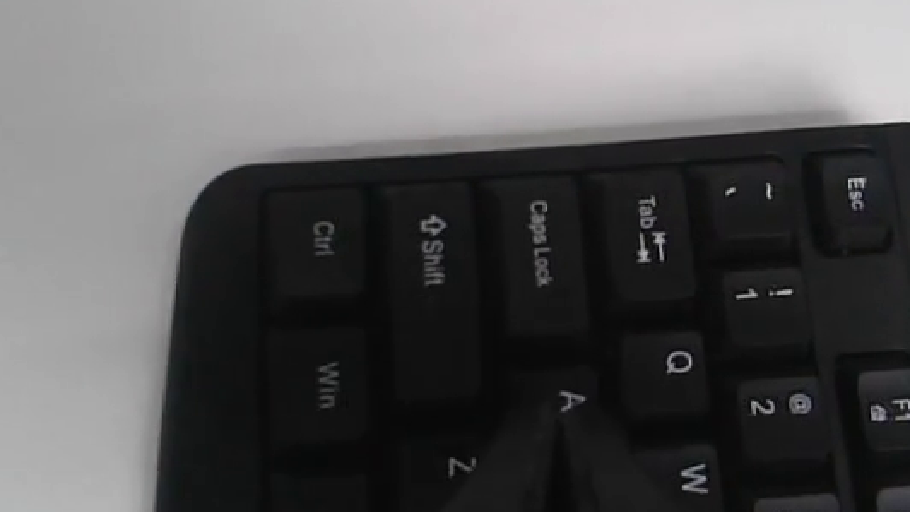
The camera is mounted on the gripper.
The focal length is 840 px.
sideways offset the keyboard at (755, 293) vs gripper 35 millimetres to the right.
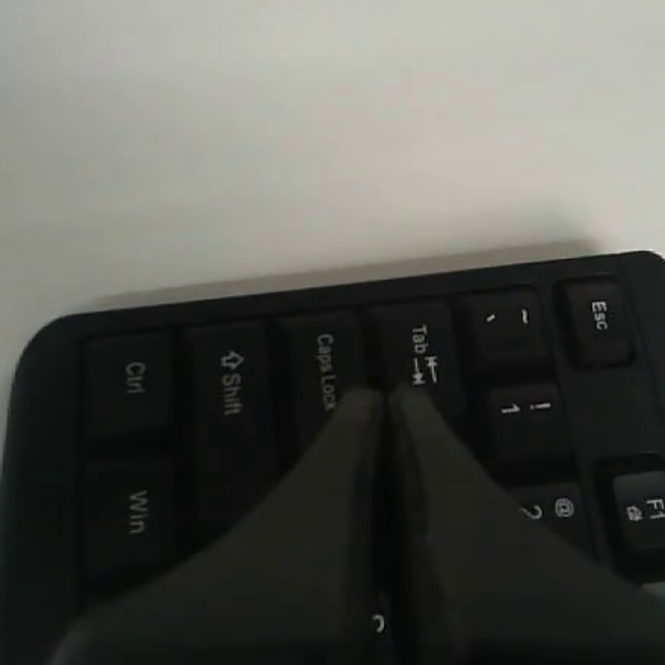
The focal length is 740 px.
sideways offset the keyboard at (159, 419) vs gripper 43 millimetres to the left.
